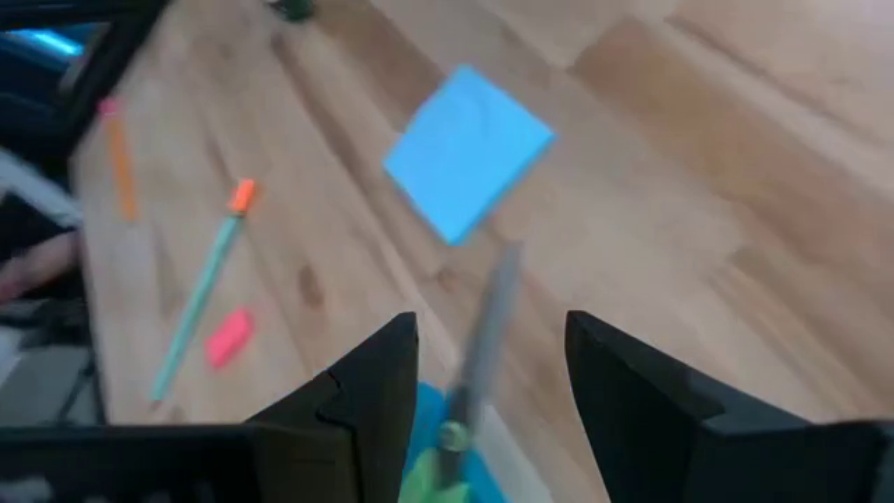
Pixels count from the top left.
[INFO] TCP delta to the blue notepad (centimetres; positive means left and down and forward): 0.5, -2.3, 14.9
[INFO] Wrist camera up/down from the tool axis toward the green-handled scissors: down
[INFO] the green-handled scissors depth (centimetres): 18.5
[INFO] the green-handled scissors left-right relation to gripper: left
